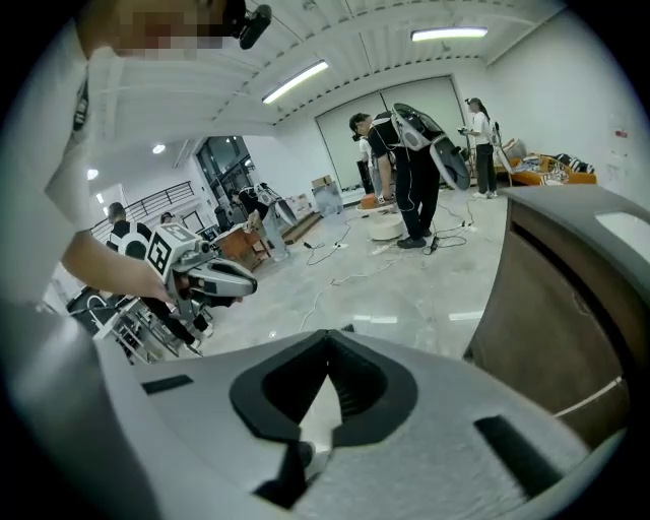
<question>How much distance lies between point (241, 145) and point (316, 222), point to point? Use cm. Number only.</question>
<answer>435</answer>
<question>How far back from the lens is point (259, 174)? Use cm. Number only.</question>
<answer>456</answer>
<question>Which of point (465, 206) and point (367, 265) is at the front, depth-wise?</question>
<answer>point (367, 265)</answer>
<question>Identify whichever of point (241, 145) and point (399, 138) lies farther from the camera.</question>
<answer>point (241, 145)</answer>
<question>distance camera point (316, 222)
Use cm. Number only.</question>
<answer>390</answer>
<question>What's the camera depth reading for point (370, 306)? Use cm. Number only.</question>
<answer>106</answer>
